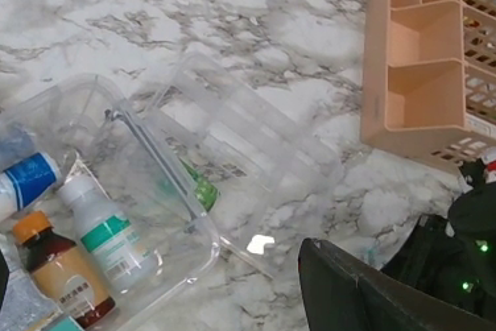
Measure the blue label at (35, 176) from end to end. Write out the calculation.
Actual size ~ 3.4 cm
Edges: (14, 189), (50, 167)
Apparent size = sqrt((50 - 14)**2 + (189 - 167)**2) = 42 px
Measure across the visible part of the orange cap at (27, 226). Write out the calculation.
Actual size ~ 3.0 cm
Edges: (13, 235), (47, 216)
Apparent size = sqrt((47 - 13)**2 + (235 - 216)**2) = 39 px
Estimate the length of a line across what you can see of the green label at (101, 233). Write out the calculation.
Actual size ~ 3.7 cm
Edges: (85, 245), (123, 219)
Apparent size = sqrt((123 - 85)**2 + (245 - 219)**2) = 46 px
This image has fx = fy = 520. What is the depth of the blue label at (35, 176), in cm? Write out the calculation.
Depth = focal length * actual size / apparent size = 520 * 3.4 / 42 = 42.1 cm
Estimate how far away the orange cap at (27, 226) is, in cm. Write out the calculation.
Depth = focal length * actual size / apparent size = 520 * 3.0 / 39 = 40.0 cm
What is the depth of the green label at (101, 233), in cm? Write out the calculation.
Depth = focal length * actual size / apparent size = 520 * 3.7 / 46 = 41.8 cm
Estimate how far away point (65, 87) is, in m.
0.36
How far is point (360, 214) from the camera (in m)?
0.56
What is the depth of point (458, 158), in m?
0.59
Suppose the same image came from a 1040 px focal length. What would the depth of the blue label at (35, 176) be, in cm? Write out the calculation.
Depth = focal length * actual size / apparent size = 1040 * 3.4 / 42 = 84.2 cm
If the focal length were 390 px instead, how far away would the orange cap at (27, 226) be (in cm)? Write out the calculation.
Depth = focal length * actual size / apparent size = 390 * 3.0 / 39 = 30.0 cm
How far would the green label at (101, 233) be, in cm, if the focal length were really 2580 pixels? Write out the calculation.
Depth = focal length * actual size / apparent size = 2580 * 3.7 / 46 = 207.5 cm
